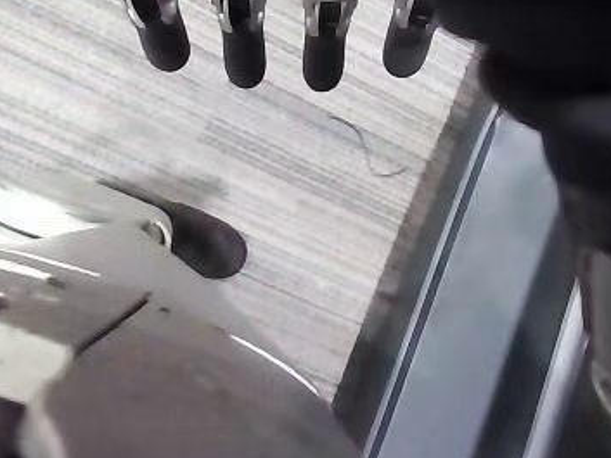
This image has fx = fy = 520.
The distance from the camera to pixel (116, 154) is 56.8 centimetres.
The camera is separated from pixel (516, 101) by 6.8 centimetres.
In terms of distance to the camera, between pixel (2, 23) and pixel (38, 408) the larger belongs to pixel (2, 23).
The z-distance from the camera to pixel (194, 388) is 11.1 centimetres.
